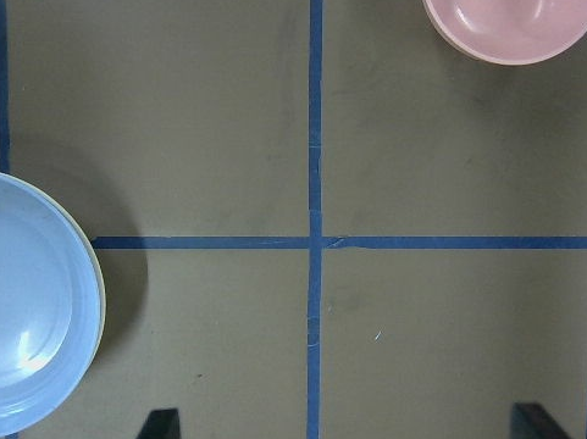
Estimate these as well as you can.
- What's the depth to point 339,221 in cm?
- 45.5 centimetres, roughly.
- What's the depth to point 162,323 in cm?
- 46.1 centimetres, roughly.
- What's the depth to point 300,33 in cm?
- 44.2 centimetres, roughly.
- What's the depth to point 334,210 in cm?
- 45.4 centimetres, roughly.
- What's the depth to point 553,32 in cm?
- 41.4 centimetres, roughly.
